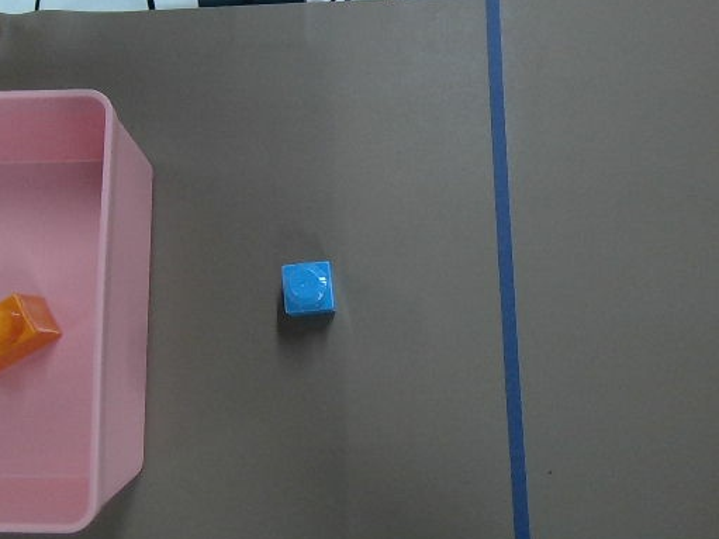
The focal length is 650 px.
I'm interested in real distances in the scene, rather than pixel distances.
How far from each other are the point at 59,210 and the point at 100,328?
0.504 feet

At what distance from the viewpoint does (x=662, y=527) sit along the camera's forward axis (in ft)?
1.427

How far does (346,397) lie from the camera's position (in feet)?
1.465

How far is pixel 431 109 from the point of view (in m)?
0.474

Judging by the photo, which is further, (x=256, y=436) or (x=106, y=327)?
(x=256, y=436)

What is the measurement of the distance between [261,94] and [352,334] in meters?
0.187

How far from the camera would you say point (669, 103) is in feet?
1.555

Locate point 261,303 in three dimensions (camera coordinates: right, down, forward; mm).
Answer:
(-69, 24, 455)

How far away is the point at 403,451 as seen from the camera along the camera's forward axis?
44.2 centimetres

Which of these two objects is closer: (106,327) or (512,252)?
(106,327)

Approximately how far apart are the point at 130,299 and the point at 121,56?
0.636 feet

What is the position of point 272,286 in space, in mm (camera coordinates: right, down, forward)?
(-61, 12, 457)

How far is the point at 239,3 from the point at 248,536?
1.423 ft

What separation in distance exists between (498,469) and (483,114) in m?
0.249

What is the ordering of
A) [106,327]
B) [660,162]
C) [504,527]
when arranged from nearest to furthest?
[106,327]
[504,527]
[660,162]

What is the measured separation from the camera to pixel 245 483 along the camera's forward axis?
0.439 metres

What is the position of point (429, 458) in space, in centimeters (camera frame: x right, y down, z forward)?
(4.7, 12.7, 44.1)

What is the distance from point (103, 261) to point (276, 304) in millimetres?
133

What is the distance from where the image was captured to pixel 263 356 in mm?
450

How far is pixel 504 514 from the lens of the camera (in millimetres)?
436

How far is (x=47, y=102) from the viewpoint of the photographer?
0.373 metres

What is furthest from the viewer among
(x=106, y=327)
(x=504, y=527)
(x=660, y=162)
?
(x=660, y=162)

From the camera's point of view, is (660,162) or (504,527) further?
(660,162)
